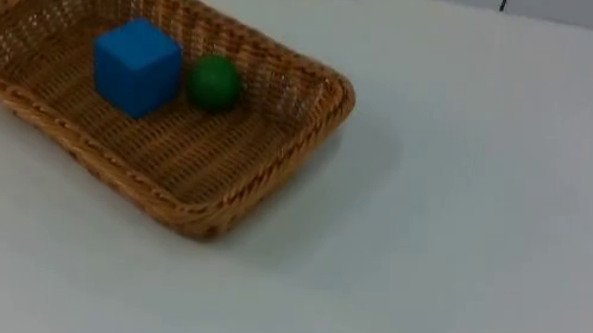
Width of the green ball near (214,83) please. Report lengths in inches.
It's about 1.7 in across.
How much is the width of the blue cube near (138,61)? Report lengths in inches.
roughly 3.0 in
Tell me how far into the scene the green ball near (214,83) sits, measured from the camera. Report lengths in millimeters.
Somewhere near 574 mm.
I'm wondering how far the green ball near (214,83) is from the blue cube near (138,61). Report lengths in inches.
Looks like 2.5 in.
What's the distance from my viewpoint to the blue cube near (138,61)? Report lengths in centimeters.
Looks like 55.2 cm.
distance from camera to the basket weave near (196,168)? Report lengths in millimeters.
Somewhere near 556 mm.
